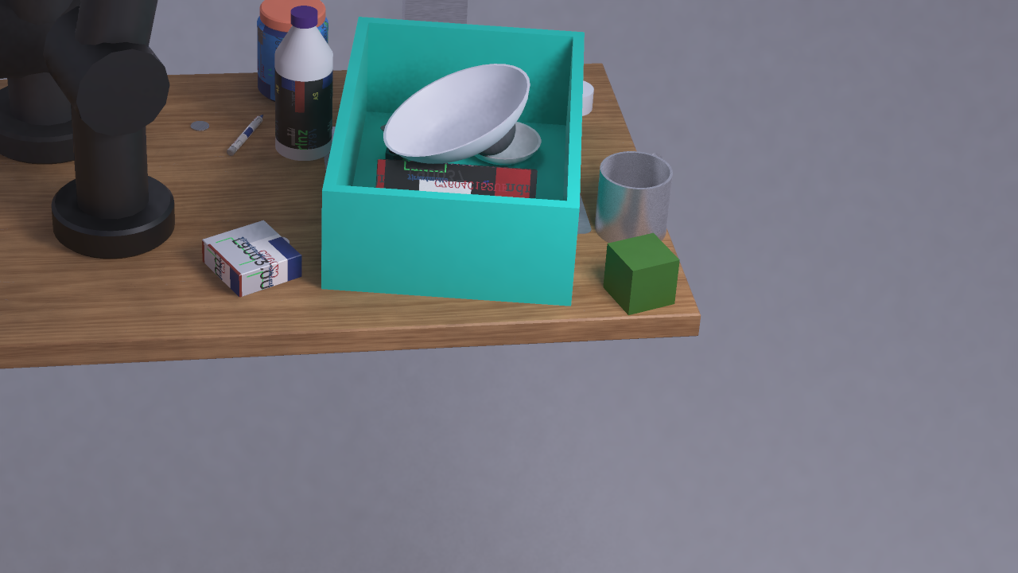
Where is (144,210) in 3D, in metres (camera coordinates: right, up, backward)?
(-0.385, 0.080, -2.361)

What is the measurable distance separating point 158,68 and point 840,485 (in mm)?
1632

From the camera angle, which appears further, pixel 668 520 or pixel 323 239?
pixel 668 520

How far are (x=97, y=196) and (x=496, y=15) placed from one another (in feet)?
8.289

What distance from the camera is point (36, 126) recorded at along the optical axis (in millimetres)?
2490

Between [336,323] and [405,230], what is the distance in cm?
11.7

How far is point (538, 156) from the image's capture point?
2.560 meters

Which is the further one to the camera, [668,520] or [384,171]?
[668,520]

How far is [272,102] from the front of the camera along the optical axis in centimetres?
263.4

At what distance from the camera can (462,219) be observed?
2265 mm

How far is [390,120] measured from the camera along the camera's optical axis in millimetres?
2420

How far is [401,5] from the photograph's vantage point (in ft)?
15.719

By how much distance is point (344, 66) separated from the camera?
4555mm

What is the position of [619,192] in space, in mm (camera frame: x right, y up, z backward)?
(117, 100, -2383)

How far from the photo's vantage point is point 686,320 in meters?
2.323

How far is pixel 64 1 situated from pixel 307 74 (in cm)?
27.2

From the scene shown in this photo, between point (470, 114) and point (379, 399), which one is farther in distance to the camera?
point (379, 399)
